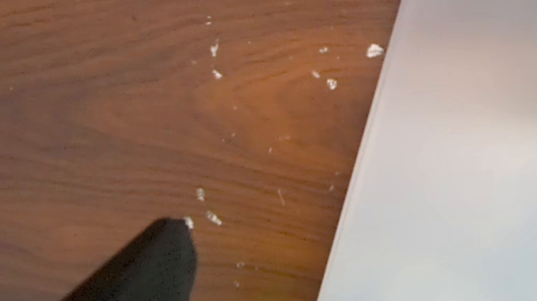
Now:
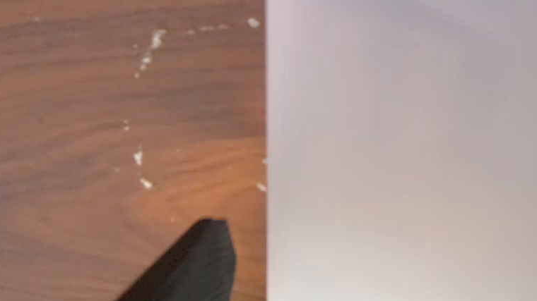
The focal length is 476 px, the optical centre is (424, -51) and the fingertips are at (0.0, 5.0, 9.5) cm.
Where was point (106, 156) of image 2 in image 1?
[186, 50]
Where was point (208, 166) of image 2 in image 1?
[273, 56]
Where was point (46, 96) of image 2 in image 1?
out of view
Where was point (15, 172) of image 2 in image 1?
[101, 67]
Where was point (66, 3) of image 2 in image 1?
out of view
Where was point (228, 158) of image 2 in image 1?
[291, 48]
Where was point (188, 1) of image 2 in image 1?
out of view
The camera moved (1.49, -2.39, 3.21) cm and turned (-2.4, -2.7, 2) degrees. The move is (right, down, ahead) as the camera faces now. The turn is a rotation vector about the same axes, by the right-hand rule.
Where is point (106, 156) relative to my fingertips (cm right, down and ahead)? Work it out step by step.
Match in image 1: (186, 50)
Lens distortion: small
Corrected for the turn = (186, 50) rotated by (2.4, 2.7, -2) degrees = (218, 35)
Parallax in y = 35 - 156 = -121 px
Pixels from centre = 35 - (-51) = 86 px
Depth = (focal length * move down - pixels from centre * move ahead) / parallax = (476 * (-2.39) - 86 * 3.21) / (-121) = (-1137.64 - 276.06) / (-121) = -1413.7 / (-121) = 11.7 cm
Right of the camera ≈ -7.9 cm
Down from the camera ≈ 4.8 cm
Offset = (right, down, depth) - fingertips = (-7.9, 4.8, 11.7) - (0.0, 5.0, 9.5) = (-7.9, -0.2, 2.2) cm
Between the fingers? no
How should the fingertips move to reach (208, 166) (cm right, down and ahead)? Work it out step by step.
Match in image 1: (273, 56)
Lens distortion: small
Corrected for the turn = (273, 56) rotated by (2.4, 2.7, -2) degrees = (302, 39)
Parallax in y = 39 - 166 = -127 px
Pixels from centre = 39 - (-51) = 90 px
Depth = (focal length * move down - pixels from centre * move ahead) / parallax = (476 * (-2.39) - 90 * 3.21) / (-127) = (-1137.64 - 288.9) / (-127) = -1426.54 / (-127) = 11.2 cm
Right of the camera ≈ -5.2 cm
Down from the camera ≈ 4.8 cm
Offset = (right, down, depth) - fingertips = (-5.2, 4.8, 11.2) - (0.0, 5.0, 9.5) = (-5.2, -0.2, 1.7) cm
Between the fingers? no
